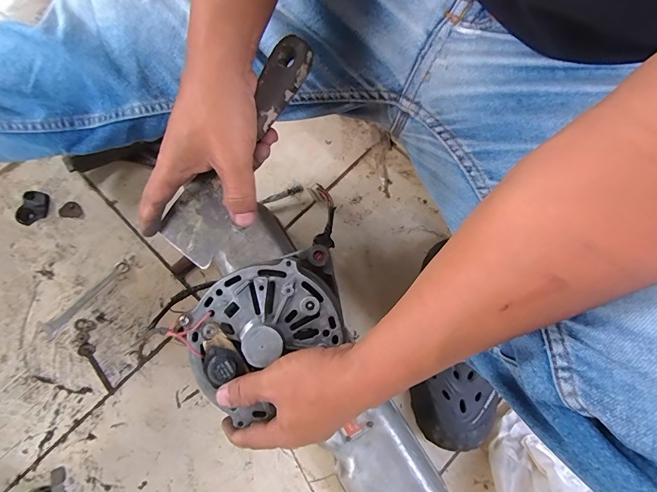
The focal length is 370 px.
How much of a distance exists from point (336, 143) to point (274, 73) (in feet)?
1.185

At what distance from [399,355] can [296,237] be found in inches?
15.16

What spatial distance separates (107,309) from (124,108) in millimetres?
321

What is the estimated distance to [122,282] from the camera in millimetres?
571

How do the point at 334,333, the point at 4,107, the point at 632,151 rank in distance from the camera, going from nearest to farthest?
the point at 632,151
the point at 334,333
the point at 4,107

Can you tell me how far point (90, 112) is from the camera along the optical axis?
39.2 centimetres

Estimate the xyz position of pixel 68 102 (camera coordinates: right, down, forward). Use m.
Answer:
(-0.272, -0.151, 0.390)

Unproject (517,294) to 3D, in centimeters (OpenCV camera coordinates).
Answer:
(9.8, 2.5, 19.3)

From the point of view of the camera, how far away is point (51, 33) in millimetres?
353

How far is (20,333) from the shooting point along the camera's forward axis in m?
0.546

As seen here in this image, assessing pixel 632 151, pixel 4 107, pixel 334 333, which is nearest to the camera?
pixel 632 151

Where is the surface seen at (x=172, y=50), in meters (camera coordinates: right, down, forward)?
(-0.149, -0.187, 0.356)

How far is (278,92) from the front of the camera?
0.940 feet

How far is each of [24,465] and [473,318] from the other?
620mm

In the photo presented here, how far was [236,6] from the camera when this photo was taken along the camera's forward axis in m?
0.244

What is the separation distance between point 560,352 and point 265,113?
0.253 meters

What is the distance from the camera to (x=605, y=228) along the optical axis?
0.167m

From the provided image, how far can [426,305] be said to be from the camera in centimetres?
23.1

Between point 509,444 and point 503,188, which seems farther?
point 509,444

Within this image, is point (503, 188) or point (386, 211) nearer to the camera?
point (503, 188)

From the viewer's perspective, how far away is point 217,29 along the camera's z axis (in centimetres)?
24.0

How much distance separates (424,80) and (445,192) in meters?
0.094

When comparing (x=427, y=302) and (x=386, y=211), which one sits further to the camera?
(x=386, y=211)
